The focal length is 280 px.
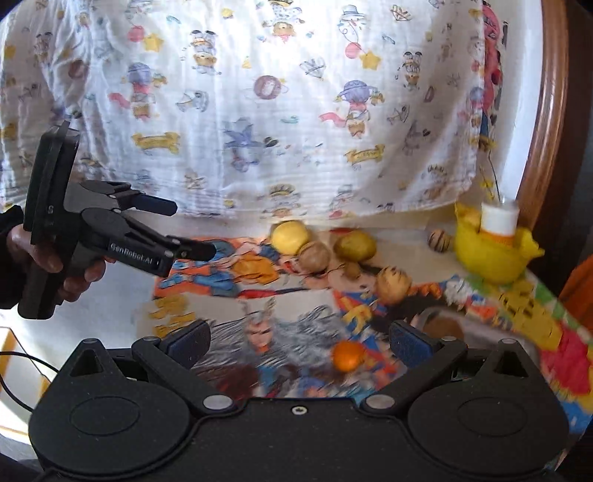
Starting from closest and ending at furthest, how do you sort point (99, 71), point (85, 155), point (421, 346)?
1. point (421, 346)
2. point (99, 71)
3. point (85, 155)

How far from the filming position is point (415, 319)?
0.363 metres

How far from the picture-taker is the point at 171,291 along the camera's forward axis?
339 mm

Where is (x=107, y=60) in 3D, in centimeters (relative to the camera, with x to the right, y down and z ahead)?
(-26.4, -26.8, 23.8)

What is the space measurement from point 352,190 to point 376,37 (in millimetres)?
247

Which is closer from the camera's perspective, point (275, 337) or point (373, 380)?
point (373, 380)

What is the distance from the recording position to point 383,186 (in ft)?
1.541

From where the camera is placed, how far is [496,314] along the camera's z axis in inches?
14.02

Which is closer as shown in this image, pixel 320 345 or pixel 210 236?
pixel 320 345

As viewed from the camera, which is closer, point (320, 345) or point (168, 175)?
point (320, 345)

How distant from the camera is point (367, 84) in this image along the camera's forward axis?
0.327 m

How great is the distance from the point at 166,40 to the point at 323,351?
0.443 meters

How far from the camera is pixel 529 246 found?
1.449ft

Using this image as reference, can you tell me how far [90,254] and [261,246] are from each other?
0.305 metres

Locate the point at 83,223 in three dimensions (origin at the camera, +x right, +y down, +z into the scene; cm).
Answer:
(-15.5, -2.4, 15.4)

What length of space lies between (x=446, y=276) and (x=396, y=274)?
0.169m

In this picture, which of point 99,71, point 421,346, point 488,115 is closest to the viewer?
point 421,346

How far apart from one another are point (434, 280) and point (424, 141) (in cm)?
25.4

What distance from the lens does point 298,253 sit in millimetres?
442

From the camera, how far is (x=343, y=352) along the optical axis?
10.86 inches

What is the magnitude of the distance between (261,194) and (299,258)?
0.112 metres

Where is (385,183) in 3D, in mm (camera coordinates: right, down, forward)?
(154, -129, 468)

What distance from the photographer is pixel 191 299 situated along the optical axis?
32.1 centimetres
